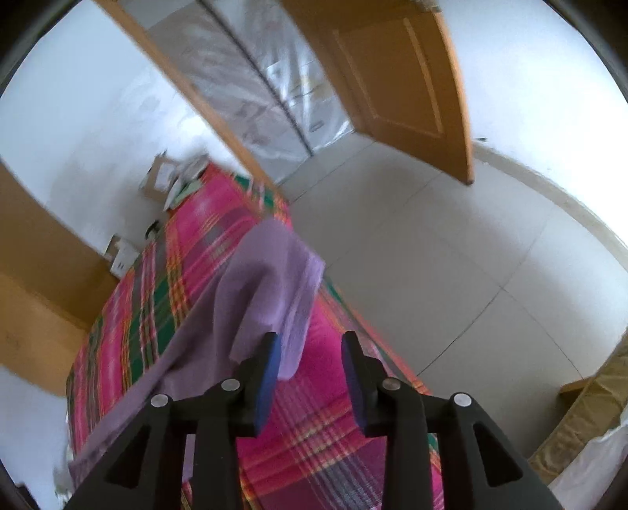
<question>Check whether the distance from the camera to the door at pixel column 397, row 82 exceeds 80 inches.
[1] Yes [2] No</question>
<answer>2</answer>
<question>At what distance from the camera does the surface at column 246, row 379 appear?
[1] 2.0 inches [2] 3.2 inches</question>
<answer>2</answer>
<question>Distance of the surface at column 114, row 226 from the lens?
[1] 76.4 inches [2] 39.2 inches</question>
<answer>2</answer>
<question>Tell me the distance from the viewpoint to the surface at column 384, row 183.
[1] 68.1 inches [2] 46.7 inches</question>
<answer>2</answer>
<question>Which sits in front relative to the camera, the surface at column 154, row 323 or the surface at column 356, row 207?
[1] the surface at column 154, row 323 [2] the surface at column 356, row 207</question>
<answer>1</answer>
